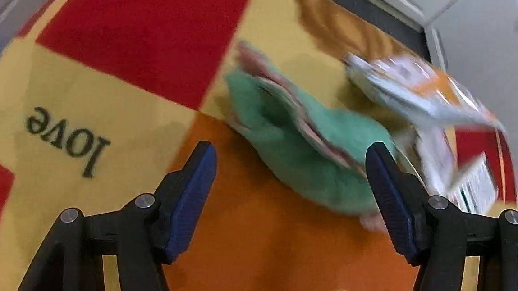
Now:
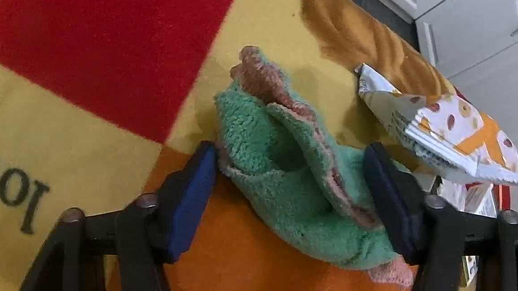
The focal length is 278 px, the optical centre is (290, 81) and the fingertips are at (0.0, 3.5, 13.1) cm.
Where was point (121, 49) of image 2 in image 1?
[160, 47]
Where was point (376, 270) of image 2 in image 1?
[366, 214]
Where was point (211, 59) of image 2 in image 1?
[228, 53]
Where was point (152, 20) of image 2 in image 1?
[182, 27]
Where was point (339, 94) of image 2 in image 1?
[330, 75]
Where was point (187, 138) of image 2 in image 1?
[215, 105]
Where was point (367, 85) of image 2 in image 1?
[354, 69]
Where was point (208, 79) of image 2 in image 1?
[227, 66]
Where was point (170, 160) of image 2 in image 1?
[202, 121]
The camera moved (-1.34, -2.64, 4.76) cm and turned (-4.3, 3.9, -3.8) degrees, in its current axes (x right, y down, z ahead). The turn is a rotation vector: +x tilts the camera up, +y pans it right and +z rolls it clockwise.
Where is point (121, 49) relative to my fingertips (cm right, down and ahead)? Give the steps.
Match in image 1: (160, 47)
Lens distortion: noticeable, but triangulation still works here
Without the rotation = (160, 47) rotated by (4.3, -3.9, 3.8) degrees = (138, 14)
Parallax in y = 14 - 49 = -35 px
Pixels from centre = 14 - 81 = -67 px
Depth = (focal length * move down - pixels from centre * move ahead) / parallax = (278 * (-2.64) - (-67) * 4.76) / (-35) = (-733.92 - (-318.92)) / (-35) = -415 / (-35) = 11.9 cm
Right of the camera ~ -8.4 cm
Down from the camera ~ -1.6 cm
Offset = (right, down, depth) - fingertips = (-8.4, -1.6, 11.9) - (0.0, 3.5, 13.1) = (-8.4, -5.1, -1.2) cm
Would closing now pinch that exact spot? no
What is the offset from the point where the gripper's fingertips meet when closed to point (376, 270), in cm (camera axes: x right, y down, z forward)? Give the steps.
Match in image 1: (366, 214)
Lens distortion: too large to triangulate
Depth ~ 11.9 cm
Right of the camera ~ 4.6 cm
Down from the camera ~ 10.2 cm
Offset = (right, down, depth) - fingertips = (4.6, 10.2, 11.9) - (0.0, 3.5, 13.1) = (4.6, 6.7, -1.2) cm
Would closing now pinch that exact spot? no
